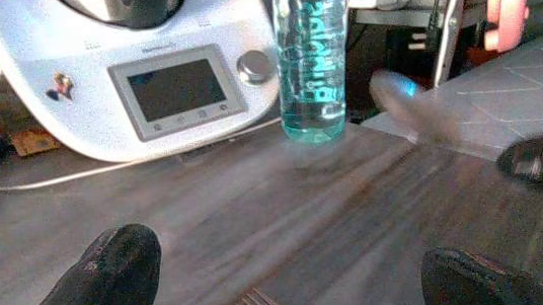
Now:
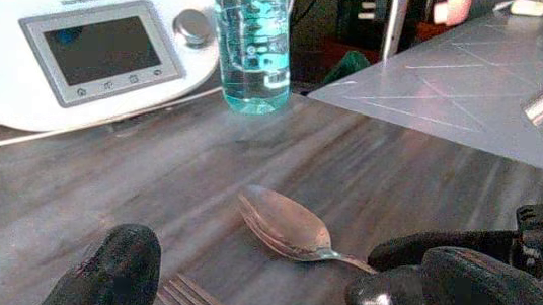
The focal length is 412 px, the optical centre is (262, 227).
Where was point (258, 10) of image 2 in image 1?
[317, 48]
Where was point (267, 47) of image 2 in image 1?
[324, 81]
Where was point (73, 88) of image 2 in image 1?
[150, 124]
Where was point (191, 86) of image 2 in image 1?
[253, 119]
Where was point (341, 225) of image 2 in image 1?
[402, 246]
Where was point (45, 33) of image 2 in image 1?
[128, 78]
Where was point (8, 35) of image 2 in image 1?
[99, 81]
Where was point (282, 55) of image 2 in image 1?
[338, 88]
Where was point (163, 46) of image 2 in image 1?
[228, 83]
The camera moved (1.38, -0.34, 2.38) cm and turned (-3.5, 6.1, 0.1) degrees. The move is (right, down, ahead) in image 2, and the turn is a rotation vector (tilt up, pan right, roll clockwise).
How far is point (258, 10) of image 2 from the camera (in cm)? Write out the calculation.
Same point in image 1: (317, 48)
Lens distortion: small
With the camera's turn undone = (317, 48) rotated by (3.5, -6.1, -0.1) degrees = (273, 19)
Disparity in x = 273 - 258 = 15 px
Pixels from centre = 273 - 262 = 11 px
Depth = (focal length * move right - pixels from centre * move ahead) / disparity = (412 * 1.38 - 11 * 2.38) / 15 = (568.56 - 26.18) / 15 = 542.38 / 15 = 36.2 cm
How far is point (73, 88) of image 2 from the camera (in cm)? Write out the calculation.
Same point in image 1: (150, 124)
Lens distortion: small
With the camera's turn undone = (150, 124) rotated by (3.5, -6.1, -0.1) degrees = (99, 93)
Disparity in x = 99 - 73 = 26 px
Pixels from centre = 99 - 262 = -163 px
Depth = (focal length * move right - pixels from centre * move ahead) / disparity = (412 * 1.38 - (-163) * 2.38) / 26 = (568.56 - (-387.94)) / 26 = 956.5 / 26 = 36.8 cm
